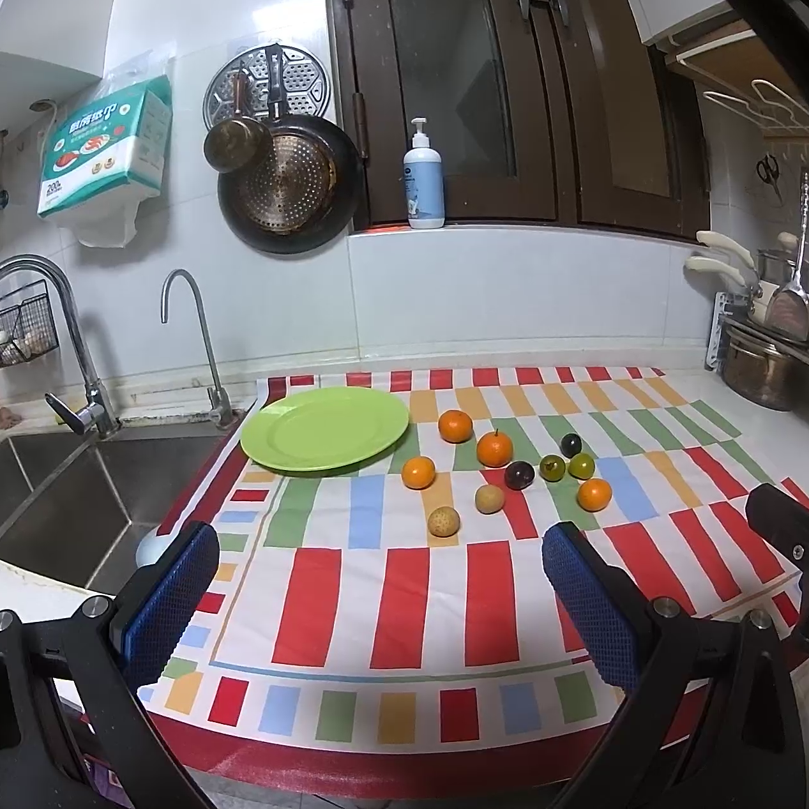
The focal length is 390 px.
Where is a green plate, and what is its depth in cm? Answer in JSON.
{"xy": [315, 430], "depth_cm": 51.6}
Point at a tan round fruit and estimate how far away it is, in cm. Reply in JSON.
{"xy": [443, 521], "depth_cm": 32.3}
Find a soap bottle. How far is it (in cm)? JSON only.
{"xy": [422, 165], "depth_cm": 50.8}
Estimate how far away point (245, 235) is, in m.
0.538
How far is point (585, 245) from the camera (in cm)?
54.7
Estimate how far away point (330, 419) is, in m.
0.543
